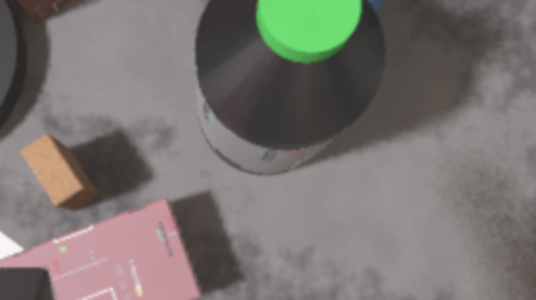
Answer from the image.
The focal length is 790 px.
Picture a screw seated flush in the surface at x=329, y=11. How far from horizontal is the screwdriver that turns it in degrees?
90
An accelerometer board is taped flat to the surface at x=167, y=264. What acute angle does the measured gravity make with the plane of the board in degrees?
90
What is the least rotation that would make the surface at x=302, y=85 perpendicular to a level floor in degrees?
31
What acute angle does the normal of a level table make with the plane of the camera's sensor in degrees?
82
